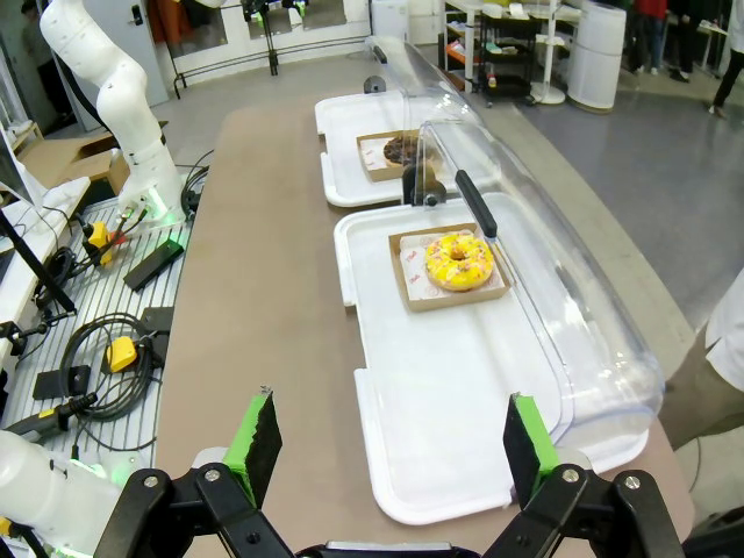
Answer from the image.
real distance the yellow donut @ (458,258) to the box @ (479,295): 6.3 centimetres
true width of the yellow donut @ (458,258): 9.1 centimetres
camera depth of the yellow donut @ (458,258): 56.4 centimetres
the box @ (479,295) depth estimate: 53.1 centimetres
